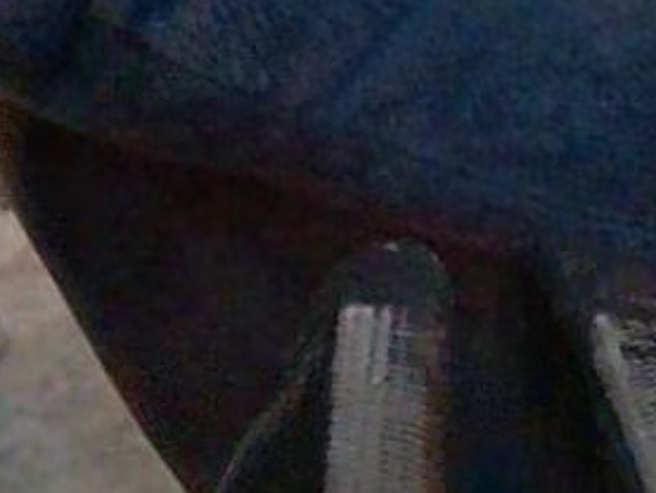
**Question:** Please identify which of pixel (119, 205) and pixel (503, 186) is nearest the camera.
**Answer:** pixel (503, 186)

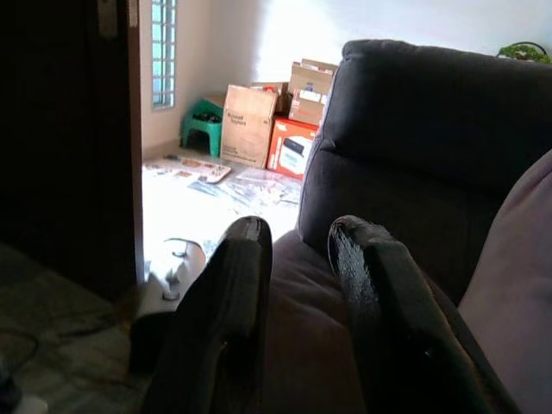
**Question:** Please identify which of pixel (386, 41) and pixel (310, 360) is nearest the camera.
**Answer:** pixel (310, 360)

